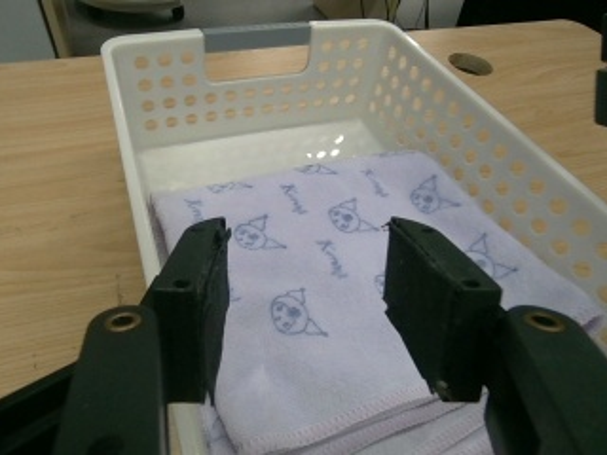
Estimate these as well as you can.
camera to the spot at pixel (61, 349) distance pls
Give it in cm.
19.8 centimetres, roughly.
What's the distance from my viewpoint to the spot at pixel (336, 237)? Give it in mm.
It's roughly 240 millimetres from the lens.
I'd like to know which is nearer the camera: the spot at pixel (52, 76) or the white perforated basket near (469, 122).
The white perforated basket near (469, 122) is the nearer one.
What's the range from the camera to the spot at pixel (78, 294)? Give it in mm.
219 millimetres, roughly.
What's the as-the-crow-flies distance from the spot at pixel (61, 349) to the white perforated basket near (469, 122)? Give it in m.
About 0.267 metres apart.
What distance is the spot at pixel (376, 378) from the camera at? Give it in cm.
That's 18.5 centimetres.
